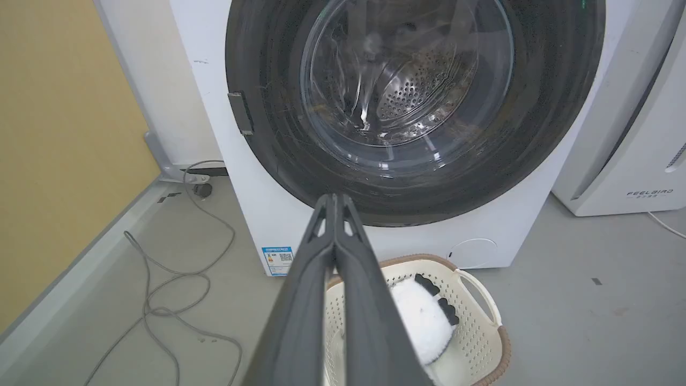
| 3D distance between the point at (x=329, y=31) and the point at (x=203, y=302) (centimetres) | 67.7 |
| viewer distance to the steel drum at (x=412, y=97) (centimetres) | 44.3 |
